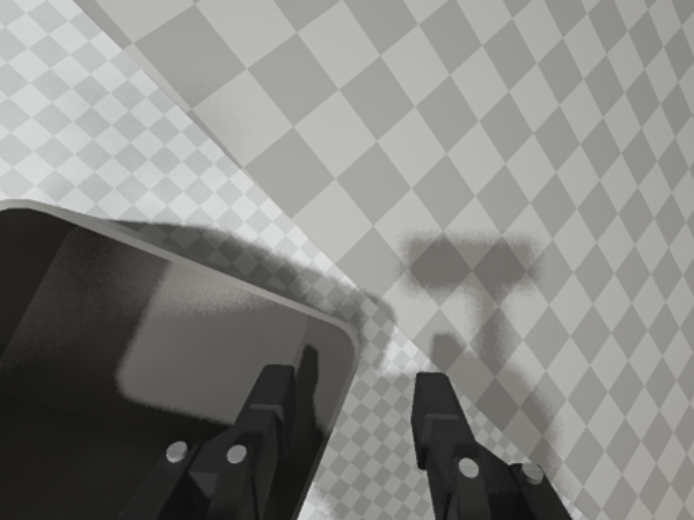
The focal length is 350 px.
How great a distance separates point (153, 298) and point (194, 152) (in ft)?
0.207

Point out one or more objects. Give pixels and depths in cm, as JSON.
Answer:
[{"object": "bin", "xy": [143, 363], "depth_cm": 14.1}]

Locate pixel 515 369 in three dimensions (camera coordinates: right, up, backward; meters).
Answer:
(0.107, -0.069, -0.221)

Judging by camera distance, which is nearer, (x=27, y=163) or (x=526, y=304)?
(x=27, y=163)

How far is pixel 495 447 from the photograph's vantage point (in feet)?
0.710

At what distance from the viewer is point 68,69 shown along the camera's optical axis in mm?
131

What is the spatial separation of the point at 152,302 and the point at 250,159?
0.241 feet

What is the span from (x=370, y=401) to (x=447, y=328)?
6.0 cm

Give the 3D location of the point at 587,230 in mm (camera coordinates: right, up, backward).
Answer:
(167, 20, -242)

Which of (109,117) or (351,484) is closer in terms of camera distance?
(109,117)

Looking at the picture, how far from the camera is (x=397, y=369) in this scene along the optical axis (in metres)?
0.188

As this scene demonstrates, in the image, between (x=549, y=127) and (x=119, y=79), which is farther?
(x=549, y=127)

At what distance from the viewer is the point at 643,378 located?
271mm

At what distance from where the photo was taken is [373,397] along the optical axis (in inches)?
7.22

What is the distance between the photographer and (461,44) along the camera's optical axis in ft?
0.648

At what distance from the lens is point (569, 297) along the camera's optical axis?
0.779ft

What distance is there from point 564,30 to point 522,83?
5.4cm

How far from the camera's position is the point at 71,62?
131mm
